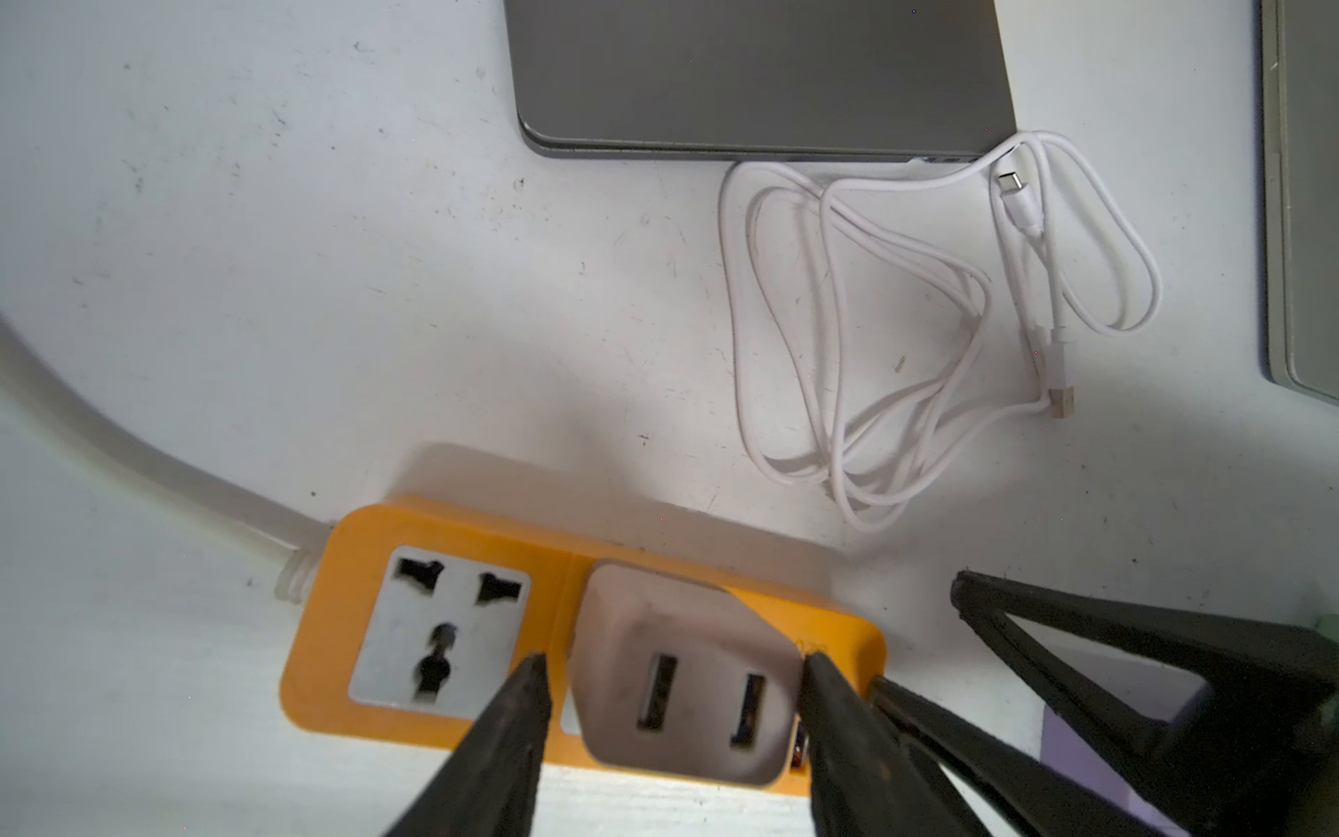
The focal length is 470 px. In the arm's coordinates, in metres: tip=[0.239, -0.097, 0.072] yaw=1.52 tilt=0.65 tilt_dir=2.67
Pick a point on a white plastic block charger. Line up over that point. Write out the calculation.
White plastic block charger: pixel (681, 653)
Where the gripper would land: (666, 675)
Offset right in the image ~ -0.001 m
Offset up in the image ~ 0.009 m
Image right, in the arm's axes = (cos(yaw), sin(yaw)) = (cos(1.52), sin(1.52)) = (0.051, 0.999)
Image up, in the arm's axes = (-sin(yaw), cos(yaw)) = (-0.999, 0.051)
Move = offset right * image right + offset up * image up = -0.001 * (0.051, 0.999) + 0.009 * (-0.999, 0.051) = (-0.009, -0.001) m
New position = tip + move = (0.239, -0.097) + (-0.009, -0.001) = (0.230, -0.098) m
Length of the move = sqrt((-0.009)**2 + (-0.001)**2) = 0.009 m
Lined up before the move (within 0.02 m)? 0.009 < 0.02, so yes
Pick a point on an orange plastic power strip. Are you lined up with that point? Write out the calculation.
Orange plastic power strip: pixel (329, 615)
Where the gripper would land: (666, 675)
Offset right in the image ~ -0.072 m
Offset up in the image ~ 0.008 m
Image right, in the arm's axes = (cos(yaw), sin(yaw)) = (cos(1.52), sin(1.52)) = (0.051, 0.999)
Image up, in the arm's axes = (-sin(yaw), cos(yaw)) = (-0.999, 0.051)
Move = offset right * image right + offset up * image up = -0.072 * (0.051, 0.999) + 0.008 * (-0.999, 0.051) = (-0.012, -0.072) m
New position = tip + move = (0.239, -0.097) + (-0.012, -0.072) = (0.227, -0.169) m
Length of the move = sqrt((-0.012)**2 + (-0.072)**2) = 0.073 m
Lined up (within 0.02 m)? 0.073 >= 0.02, so no
